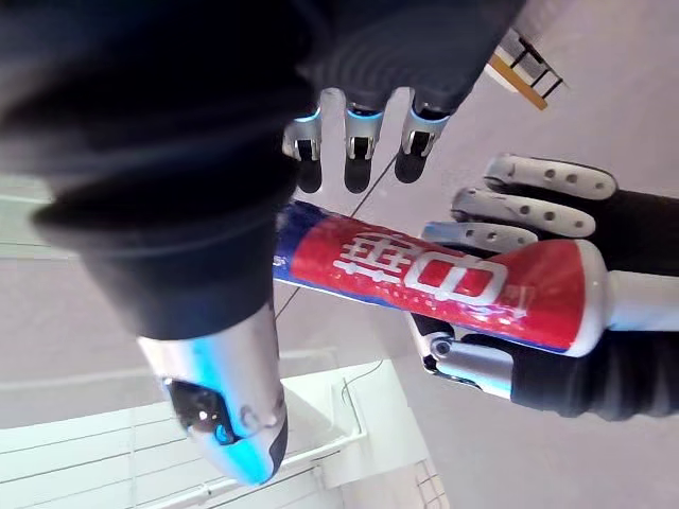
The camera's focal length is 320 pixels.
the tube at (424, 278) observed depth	117 millimetres.
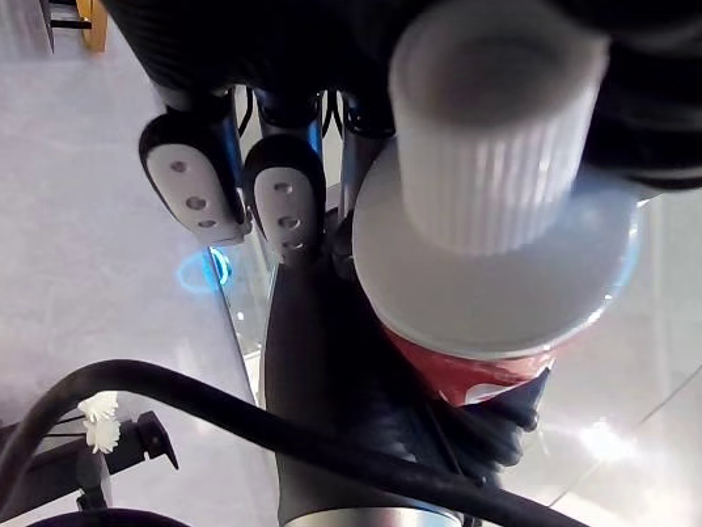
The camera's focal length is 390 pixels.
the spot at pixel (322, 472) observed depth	88 millimetres.
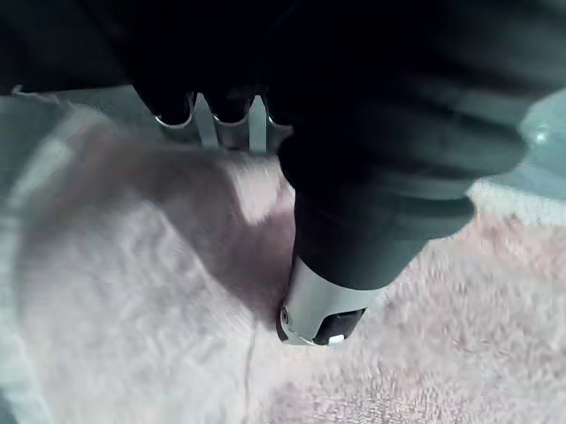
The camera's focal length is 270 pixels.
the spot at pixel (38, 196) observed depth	143 millimetres.
